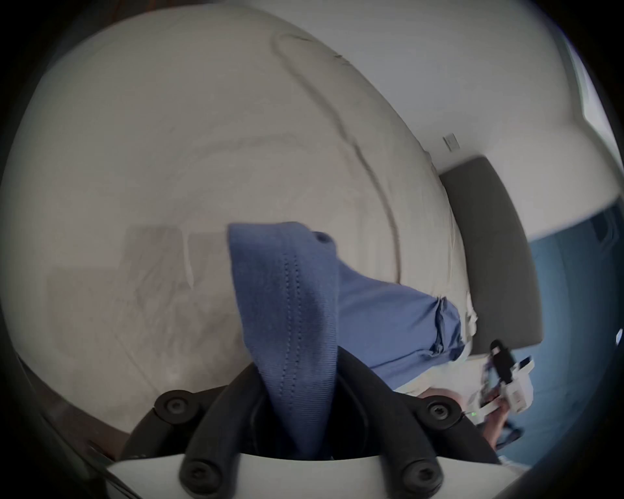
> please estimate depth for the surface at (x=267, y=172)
192 millimeters
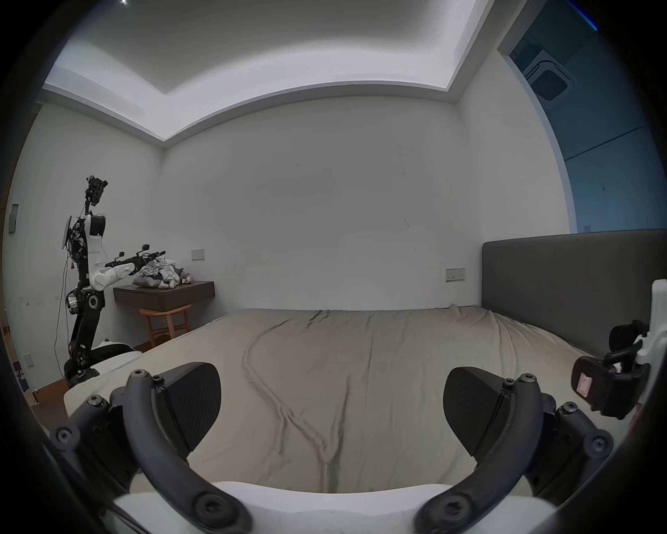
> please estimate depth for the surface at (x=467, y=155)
1241 millimeters
